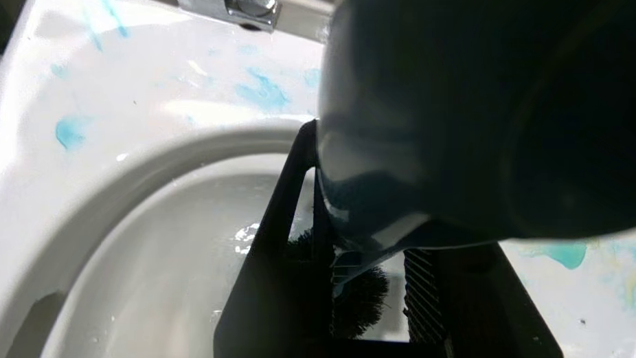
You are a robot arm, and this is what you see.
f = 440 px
<question>Quick one: depth of the surface at (143, 204), in mm? No need to be exact. Format: JSON</question>
<answer>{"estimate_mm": 289}</answer>
<question>Does the camera see the surface at (149, 191) at a greater distance than the surface at (58, 227)? Format: JSON</question>
<answer>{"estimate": true}</answer>
<question>Work out how far the surface at (269, 107) is from the camera's viewpoint. (Unit: mm) No need to be exact. Format: JSON</question>
<answer>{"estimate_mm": 252}</answer>
<question>Distance of the surface at (189, 80) from the lens, in mm? No need to be exact. Format: JSON</question>
<answer>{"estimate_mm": 252}</answer>
<question>Which one is less deep in the scene, the surface at (511, 334) or the surface at (17, 233)? Format: JSON</question>
<answer>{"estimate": "surface at (511, 334)"}</answer>
<question>The surface at (149, 191) from the surface at (269, 107), distance, in mm? No need to be exact. Format: JSON</question>
<answer>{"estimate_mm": 98}</answer>
<question>Length of the straight line joining the surface at (17, 233) and the surface at (511, 334), in mm? No need to be exact. Format: JSON</question>
<answer>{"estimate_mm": 252}</answer>
<question>What's the 3D distance the surface at (143, 204) to the surface at (58, 227), in mm? No need to be exact. Format: JSON</question>
<answer>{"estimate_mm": 57}</answer>
